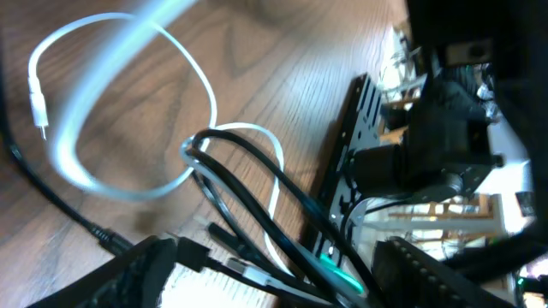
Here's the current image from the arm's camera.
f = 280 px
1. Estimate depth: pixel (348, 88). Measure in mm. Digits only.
465
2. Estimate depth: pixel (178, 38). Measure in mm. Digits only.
243
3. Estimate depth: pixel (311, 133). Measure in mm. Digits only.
365
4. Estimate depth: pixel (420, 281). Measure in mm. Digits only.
73
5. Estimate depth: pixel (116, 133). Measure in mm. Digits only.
194
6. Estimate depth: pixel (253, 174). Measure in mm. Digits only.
281
